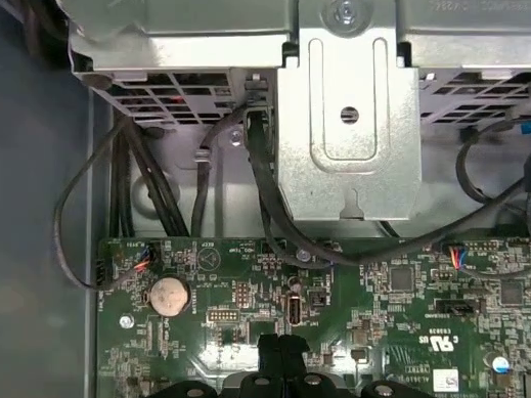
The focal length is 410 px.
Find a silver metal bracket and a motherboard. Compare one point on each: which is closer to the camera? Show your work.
Silver metal bracket: pixel (349, 123), depth ~ 13.8 cm
Motherboard: pixel (407, 320), depth ~ 21.4 cm
Compare the depths: 13.8 < 21.4
Closer: silver metal bracket
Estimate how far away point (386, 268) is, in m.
0.215
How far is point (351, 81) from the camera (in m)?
0.138
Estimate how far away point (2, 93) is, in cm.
14.3
